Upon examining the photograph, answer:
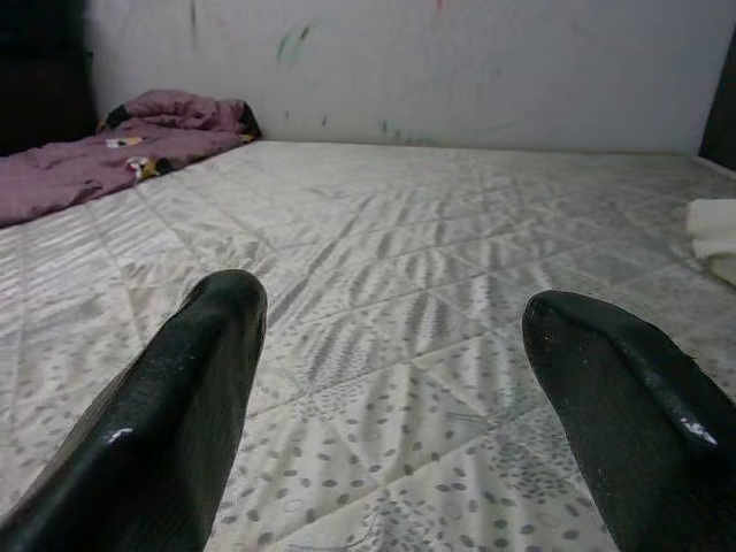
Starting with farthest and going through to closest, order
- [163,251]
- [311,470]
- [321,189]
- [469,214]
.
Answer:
1. [321,189]
2. [469,214]
3. [163,251]
4. [311,470]

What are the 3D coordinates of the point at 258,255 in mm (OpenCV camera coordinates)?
(-151, -27, 631)

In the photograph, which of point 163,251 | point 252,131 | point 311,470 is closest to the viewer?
point 311,470

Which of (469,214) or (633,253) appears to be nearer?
(633,253)

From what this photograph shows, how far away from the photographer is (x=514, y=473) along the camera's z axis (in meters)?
0.299

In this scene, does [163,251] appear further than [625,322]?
Yes

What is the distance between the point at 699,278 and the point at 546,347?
61.3 cm

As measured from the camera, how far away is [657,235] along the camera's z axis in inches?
28.30

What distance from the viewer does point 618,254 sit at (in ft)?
2.116

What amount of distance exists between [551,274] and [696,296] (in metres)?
0.160

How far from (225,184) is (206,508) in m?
0.982

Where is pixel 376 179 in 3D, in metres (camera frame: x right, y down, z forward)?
(0.014, -0.208, 1.010)

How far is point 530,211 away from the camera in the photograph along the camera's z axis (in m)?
0.821

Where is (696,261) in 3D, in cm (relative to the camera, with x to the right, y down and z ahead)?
(44.1, -2.0, 62.5)

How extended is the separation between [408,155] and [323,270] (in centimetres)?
76.1

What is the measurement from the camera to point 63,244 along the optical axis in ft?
2.215

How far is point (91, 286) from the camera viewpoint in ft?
1.798

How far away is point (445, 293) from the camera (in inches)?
20.76

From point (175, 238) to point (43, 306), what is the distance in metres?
0.220

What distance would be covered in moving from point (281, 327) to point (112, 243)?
1.232 ft

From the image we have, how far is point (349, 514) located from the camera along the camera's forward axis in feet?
0.893

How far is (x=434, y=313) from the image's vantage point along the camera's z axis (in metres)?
0.486

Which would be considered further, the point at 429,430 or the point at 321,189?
the point at 321,189
